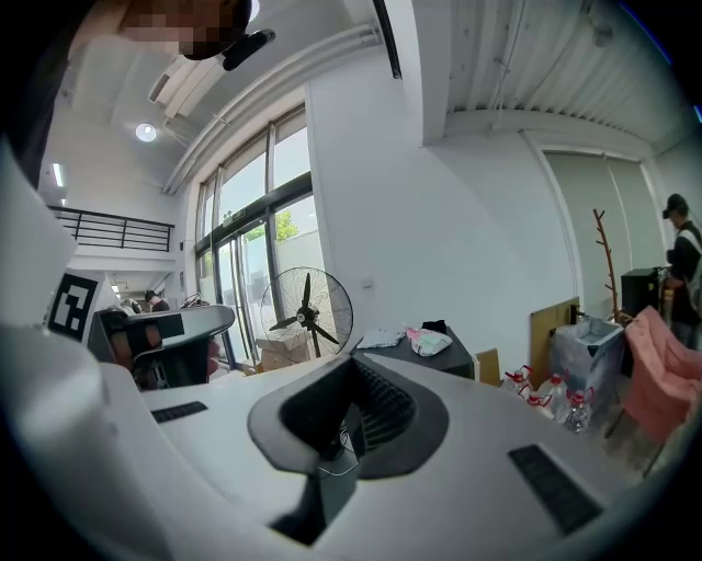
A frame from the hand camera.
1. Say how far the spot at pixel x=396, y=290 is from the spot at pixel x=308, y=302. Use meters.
about 0.78 m
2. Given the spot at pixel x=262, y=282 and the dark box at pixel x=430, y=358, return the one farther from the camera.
the spot at pixel x=262, y=282
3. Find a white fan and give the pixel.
can't see any white fan
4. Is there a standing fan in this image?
yes
